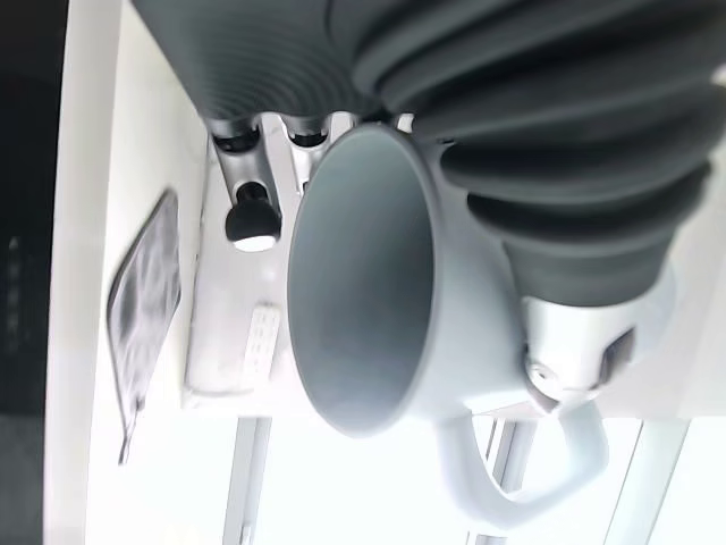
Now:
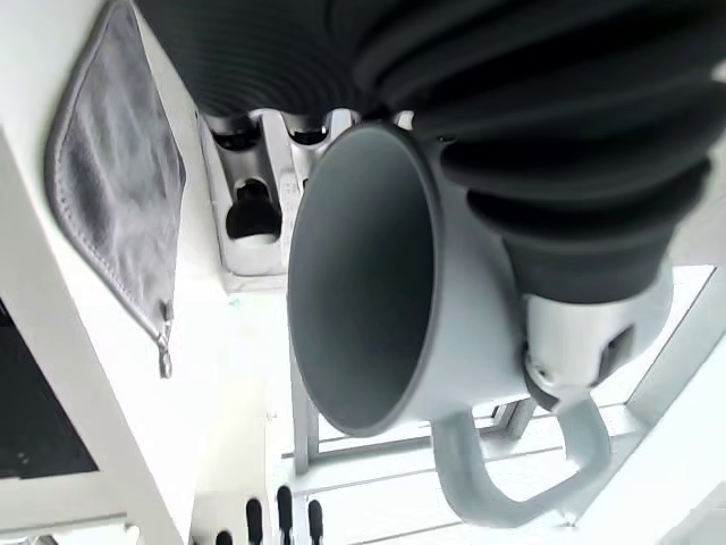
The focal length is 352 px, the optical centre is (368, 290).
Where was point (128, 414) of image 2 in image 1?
[91, 486]
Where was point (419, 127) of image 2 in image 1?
on the gripper
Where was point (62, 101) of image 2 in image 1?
[132, 251]
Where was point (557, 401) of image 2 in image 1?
on the gripper
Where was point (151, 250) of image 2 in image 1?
[145, 352]
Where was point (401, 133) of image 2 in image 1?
on the gripper
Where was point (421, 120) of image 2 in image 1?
on the gripper
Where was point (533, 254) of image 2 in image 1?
on the gripper
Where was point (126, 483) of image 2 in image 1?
out of view
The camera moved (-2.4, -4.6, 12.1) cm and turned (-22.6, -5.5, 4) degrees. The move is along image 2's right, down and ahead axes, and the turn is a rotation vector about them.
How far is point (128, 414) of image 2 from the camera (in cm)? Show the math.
Match in image 1: (91, 486)
Lens distortion: small
Corrected for the turn = (91, 486) rotated by (22.6, 5.5, -4) degrees = (179, 338)
Disparity in y = 338 - 414 = -76 px
Pixels from centre = 338 - 290 = 48 px
Depth = (focal length * move down - pixels from centre * move ahead) / disparity = (352 * (-4.6) - 48 * 12.1) / (-76) = (-1619.2 - 580.8) / (-76) = -2200 / (-76) = 28.9 cm
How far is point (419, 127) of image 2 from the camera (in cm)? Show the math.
Match in image 1: it moves with the camera, so can't triangulate
Estimated depth ~ 6.6 cm
